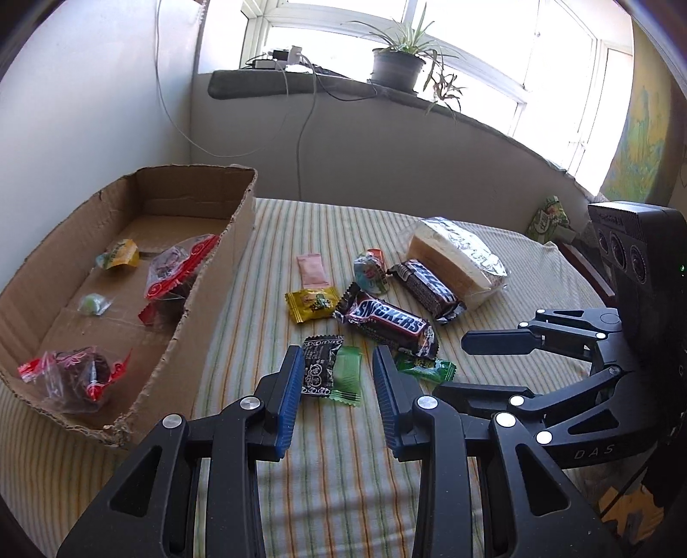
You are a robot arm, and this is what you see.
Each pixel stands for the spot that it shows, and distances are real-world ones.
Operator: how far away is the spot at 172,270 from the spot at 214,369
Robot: The direct distance between the spot at 214,369 and the spot at 172,270 works out to 65 mm.
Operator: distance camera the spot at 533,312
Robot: The spot at 533,312 has a depth from the camera of 250 mm.
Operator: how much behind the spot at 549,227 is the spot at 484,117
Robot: The depth gap between the spot at 549,227 and the farther spot at 484,117 is 479 mm.
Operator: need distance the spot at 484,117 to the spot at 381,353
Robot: The Euclidean distance from the spot at 484,117 to the spot at 381,353 measures 1766 mm.
